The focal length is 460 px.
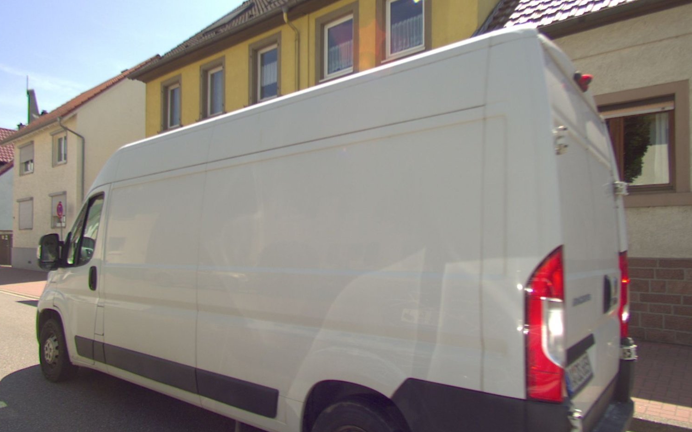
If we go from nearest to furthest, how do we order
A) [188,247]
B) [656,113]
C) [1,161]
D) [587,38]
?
[656,113] → [587,38] → [188,247] → [1,161]

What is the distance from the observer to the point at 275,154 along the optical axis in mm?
2830

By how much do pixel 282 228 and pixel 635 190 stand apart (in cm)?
174

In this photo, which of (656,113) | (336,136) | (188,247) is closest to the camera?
(656,113)

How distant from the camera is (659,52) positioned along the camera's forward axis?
170cm

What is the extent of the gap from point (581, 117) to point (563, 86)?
0.14 meters

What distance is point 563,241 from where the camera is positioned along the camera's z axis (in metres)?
1.78

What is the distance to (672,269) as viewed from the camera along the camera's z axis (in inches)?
62.1

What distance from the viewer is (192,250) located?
10.5 ft

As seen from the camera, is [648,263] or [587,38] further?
[587,38]

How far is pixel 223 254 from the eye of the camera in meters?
3.02

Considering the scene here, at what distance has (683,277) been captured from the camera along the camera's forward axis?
61.1 inches

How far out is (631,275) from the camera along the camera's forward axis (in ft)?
5.37

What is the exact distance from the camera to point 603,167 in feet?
5.75

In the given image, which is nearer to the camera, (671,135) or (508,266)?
(671,135)

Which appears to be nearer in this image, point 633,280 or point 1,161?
point 633,280

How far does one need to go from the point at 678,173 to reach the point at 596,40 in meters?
0.59

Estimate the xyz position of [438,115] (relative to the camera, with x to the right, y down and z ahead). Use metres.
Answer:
(0.43, -0.46, 2.21)

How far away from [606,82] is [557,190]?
1.36 feet

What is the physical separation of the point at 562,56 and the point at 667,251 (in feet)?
2.69

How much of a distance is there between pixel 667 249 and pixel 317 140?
5.59 feet

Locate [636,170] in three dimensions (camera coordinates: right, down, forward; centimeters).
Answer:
(102, -15, 169)

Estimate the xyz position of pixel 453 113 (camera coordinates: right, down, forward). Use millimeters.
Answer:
(488, -459, 2166)
